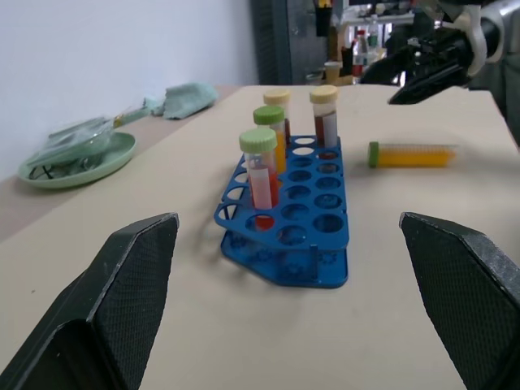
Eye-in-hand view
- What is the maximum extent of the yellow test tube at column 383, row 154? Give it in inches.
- Around 4.3 in long.
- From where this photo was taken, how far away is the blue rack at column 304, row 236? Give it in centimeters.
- Estimated at 28.1 cm.
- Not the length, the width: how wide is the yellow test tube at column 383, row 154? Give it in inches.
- It's about 1.2 in across.
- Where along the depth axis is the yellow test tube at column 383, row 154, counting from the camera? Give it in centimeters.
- Roughly 43.5 cm.
